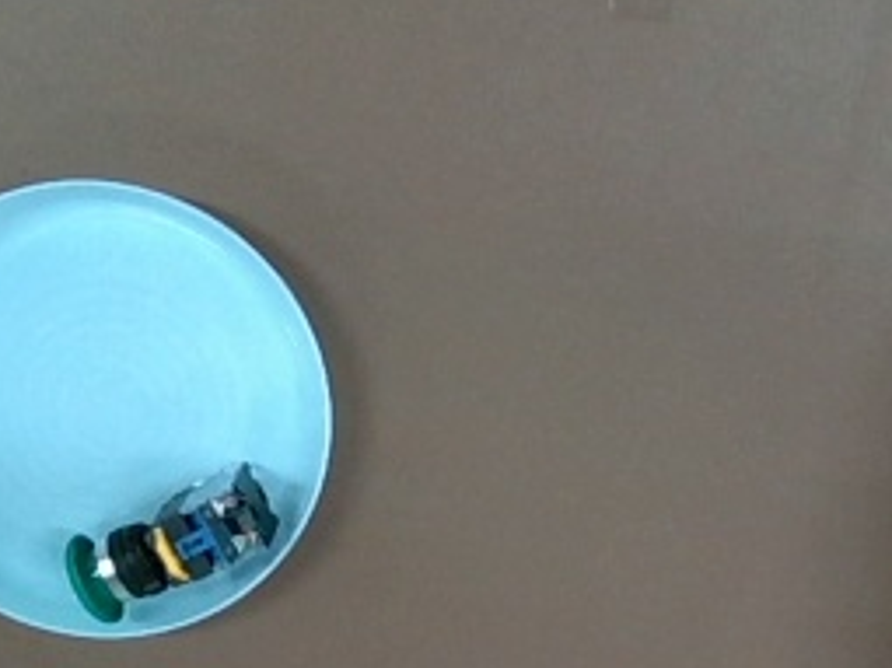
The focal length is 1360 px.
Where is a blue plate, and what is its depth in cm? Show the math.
Pixel: (89, 347)
Opposite edges: (96, 183), (96, 634)
Span in pixels = 634 - 183 = 451 px
Real span ≈ 18.2 cm
Distance = focal length · real span / span in pixels = 1360 · 18.2 / 451 = 54.9 cm
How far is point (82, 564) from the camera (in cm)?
54.1
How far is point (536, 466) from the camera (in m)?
0.562
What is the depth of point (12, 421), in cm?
55.1
